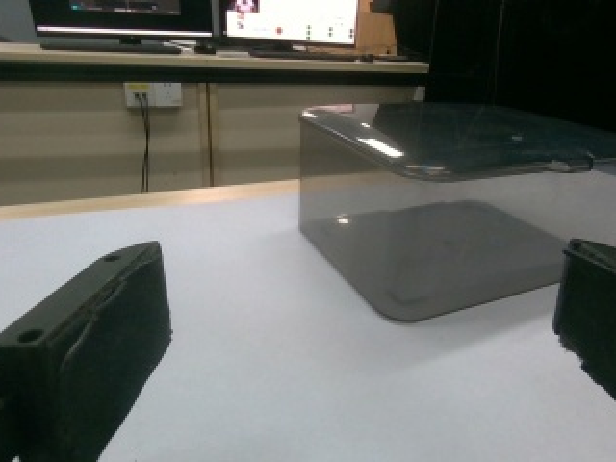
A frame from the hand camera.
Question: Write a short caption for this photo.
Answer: Clear smoky box between gripper fingers

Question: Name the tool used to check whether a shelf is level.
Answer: A spirit level

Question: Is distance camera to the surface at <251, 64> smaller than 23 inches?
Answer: no

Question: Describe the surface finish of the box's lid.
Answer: Smooth and glossy, with light reflections

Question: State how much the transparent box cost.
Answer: Can't tell the price from the photo

